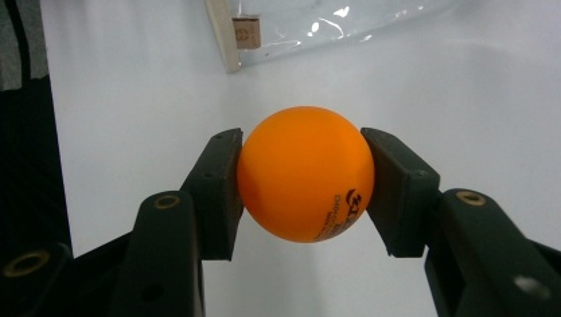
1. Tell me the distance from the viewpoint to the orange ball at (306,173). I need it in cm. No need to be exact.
8
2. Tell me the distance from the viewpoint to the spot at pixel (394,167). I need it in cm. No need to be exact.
8
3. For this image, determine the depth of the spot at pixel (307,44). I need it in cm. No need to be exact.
24
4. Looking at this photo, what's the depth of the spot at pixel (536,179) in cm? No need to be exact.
21
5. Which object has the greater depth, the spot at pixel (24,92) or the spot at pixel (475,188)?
spot at pixel (24,92)
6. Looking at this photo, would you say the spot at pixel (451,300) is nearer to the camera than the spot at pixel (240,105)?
yes
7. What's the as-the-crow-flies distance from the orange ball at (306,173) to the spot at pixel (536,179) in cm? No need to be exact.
22
